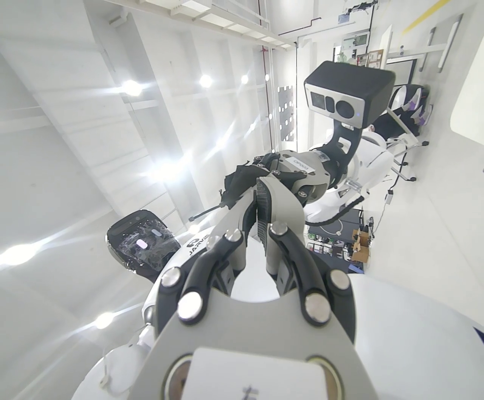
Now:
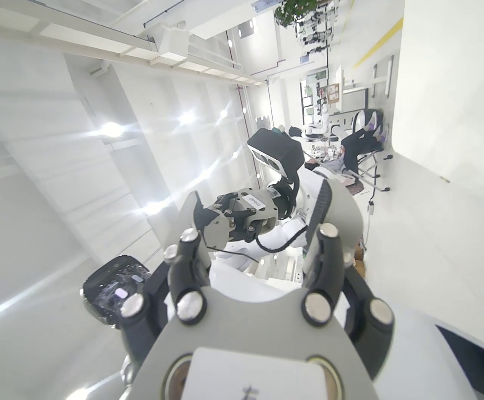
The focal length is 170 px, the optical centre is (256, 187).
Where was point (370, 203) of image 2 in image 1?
[390, 191]
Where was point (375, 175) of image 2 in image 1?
[402, 163]
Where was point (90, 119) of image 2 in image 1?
[110, 74]
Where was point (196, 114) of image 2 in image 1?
[216, 78]
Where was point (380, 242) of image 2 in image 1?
[391, 232]
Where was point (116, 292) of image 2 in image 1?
[137, 242]
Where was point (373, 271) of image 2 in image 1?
[376, 259]
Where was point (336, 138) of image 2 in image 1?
hidden
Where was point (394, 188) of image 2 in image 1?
[421, 178]
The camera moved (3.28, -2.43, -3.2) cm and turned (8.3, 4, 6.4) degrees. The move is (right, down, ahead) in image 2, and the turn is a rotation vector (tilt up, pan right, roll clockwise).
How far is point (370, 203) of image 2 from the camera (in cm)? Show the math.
Same point in image 1: (390, 191)
Lens distortion: small
Corrected for the turn = (390, 191) rotated by (-8.3, -4, -6.4) degrees = (374, 201)
Parallax in x = 374 − 370 = 4 px, too small to triangulate
Depth by eye ≈ 322.5 cm
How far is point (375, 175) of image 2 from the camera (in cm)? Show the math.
Same point in image 1: (402, 163)
Lens distortion: small
Corrected for the turn = (402, 163) rotated by (-8.3, -4, -6.4) degrees = (379, 174)
Parallax in x = 379 − 375 = 4 px, too small to triangulate
Depth by eye ≈ 295.2 cm
